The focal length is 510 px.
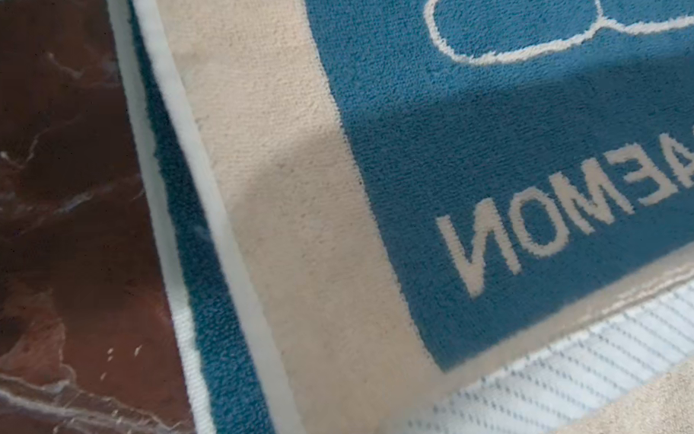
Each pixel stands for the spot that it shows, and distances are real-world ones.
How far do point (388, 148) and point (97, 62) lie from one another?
0.092 m

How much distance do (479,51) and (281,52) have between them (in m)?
0.067

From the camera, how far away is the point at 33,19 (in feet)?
0.513

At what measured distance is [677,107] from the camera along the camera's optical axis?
18.9 centimetres

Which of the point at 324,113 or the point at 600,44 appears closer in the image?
the point at 324,113

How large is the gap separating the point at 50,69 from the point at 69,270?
56mm

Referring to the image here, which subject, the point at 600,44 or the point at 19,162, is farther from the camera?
the point at 600,44

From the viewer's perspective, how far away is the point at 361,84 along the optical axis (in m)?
0.162

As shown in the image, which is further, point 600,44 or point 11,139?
point 600,44

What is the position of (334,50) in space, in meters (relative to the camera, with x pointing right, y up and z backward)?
(-0.003, 0.050, -0.161)

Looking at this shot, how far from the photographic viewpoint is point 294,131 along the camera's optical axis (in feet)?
0.538

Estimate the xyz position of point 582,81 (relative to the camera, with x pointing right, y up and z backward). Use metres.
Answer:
(0.088, 0.047, -0.182)

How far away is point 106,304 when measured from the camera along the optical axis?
0.530ft

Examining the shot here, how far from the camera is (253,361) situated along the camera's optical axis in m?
0.155

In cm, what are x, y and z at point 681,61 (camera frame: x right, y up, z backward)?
(14.0, 6.0, -19.8)

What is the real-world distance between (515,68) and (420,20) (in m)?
0.039

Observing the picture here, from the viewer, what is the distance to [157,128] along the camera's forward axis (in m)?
0.162

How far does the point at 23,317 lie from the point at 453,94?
143mm

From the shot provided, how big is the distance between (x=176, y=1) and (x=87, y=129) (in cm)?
4.5

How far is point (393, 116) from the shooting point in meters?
0.163

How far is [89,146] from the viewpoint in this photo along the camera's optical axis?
0.160 metres
